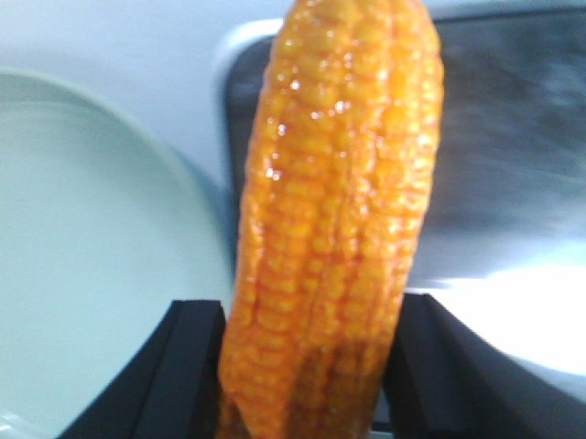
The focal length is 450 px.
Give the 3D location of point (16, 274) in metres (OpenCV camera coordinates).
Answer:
(-0.136, 0.033, 0.226)

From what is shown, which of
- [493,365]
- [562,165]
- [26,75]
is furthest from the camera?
[26,75]

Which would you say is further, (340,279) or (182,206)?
(182,206)

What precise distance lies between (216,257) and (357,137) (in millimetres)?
122

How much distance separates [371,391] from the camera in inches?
3.70

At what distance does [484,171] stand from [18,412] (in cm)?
25.2

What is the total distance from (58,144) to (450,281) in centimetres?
17.7

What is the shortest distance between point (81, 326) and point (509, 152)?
0.672 feet

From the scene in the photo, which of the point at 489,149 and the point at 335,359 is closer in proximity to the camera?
the point at 335,359

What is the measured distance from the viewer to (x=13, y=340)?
233mm

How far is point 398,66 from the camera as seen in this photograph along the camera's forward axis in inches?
3.46

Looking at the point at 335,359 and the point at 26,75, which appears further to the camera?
the point at 26,75

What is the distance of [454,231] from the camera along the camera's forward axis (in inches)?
5.95

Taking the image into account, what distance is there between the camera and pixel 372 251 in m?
0.089

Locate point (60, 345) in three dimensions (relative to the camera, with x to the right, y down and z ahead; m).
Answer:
(-0.115, 0.068, 0.228)

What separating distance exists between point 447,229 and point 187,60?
0.402ft

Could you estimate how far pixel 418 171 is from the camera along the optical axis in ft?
0.299

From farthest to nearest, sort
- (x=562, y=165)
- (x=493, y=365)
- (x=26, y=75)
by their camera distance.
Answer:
(x=26, y=75)
(x=562, y=165)
(x=493, y=365)

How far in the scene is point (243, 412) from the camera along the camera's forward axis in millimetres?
93

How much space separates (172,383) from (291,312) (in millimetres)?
25

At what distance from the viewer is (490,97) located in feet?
0.467

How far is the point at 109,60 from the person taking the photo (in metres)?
0.195

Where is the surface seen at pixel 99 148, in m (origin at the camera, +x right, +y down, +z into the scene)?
(-0.085, -0.027, 0.202)
